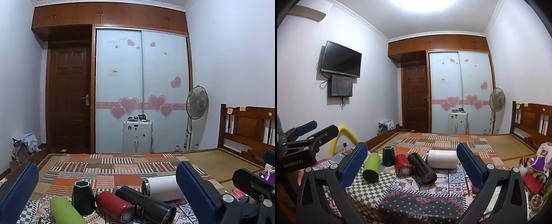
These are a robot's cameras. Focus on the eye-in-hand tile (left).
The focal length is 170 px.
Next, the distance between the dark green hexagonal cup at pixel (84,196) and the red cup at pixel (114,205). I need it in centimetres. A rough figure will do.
9 cm

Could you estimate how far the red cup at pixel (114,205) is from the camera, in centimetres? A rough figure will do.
38 cm

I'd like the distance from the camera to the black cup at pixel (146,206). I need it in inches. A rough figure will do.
15 in

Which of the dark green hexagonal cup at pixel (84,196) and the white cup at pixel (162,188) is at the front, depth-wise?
the dark green hexagonal cup

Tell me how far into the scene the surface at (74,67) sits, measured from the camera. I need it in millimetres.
2773 mm

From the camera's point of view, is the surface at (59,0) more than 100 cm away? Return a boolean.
true

